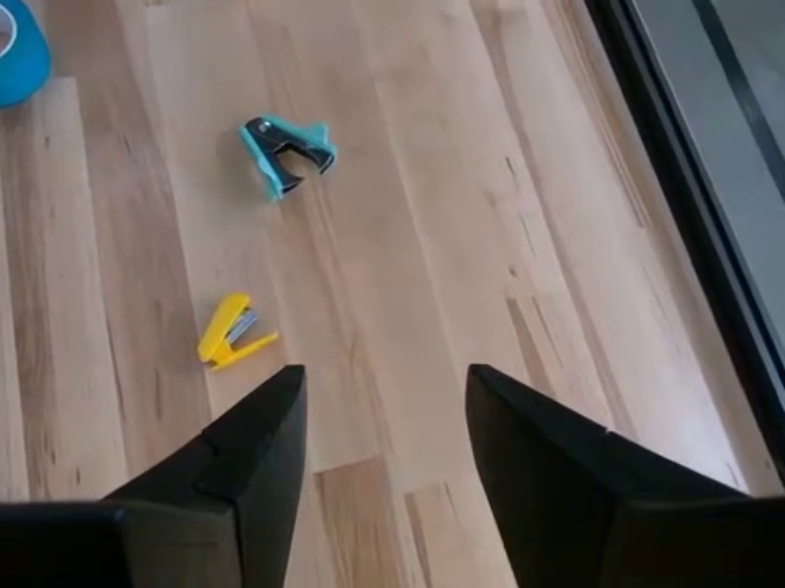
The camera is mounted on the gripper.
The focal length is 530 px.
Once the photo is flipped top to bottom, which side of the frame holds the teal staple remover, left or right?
Left
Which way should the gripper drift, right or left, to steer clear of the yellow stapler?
Right
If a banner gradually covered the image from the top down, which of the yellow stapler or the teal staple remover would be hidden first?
The teal staple remover
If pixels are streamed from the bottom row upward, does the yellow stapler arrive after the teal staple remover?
No
